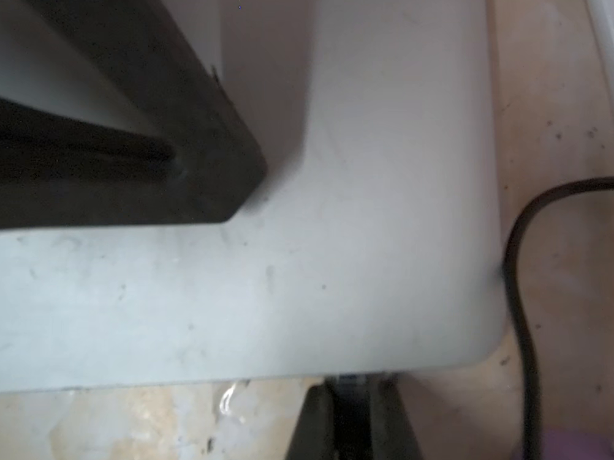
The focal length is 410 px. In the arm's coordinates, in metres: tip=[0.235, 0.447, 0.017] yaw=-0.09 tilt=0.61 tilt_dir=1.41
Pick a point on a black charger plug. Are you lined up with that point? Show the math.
Black charger plug: pixel (352, 425)
Spot straight below the gripper: (349, 421)
Error right in the picture ≈ 0.001 m
Error up in the picture ≈ -0.001 m
Picture right, in the arm's axes = (cos(yaw), sin(yaw)) = (cos(-0.09), sin(-0.09)) = (0.996, -0.090)
Picture up, in the arm's axes = (-sin(yaw), cos(yaw)) = (0.090, 0.996)
Move = error right * picture right + error up * picture up = 0.001 * (0.996, -0.090) + (-0.001) * (0.090, 0.996) = (0.001, -0.001) m
Goal = tip + move = (0.235, 0.447) + (0.001, -0.001) = (0.236, 0.446) m
Distance to move = sqrt(0.001^2 + (-0.001)^2) = 0.001 m
Lined up (within 0.02 m)? 0.001 < 0.02, so yes
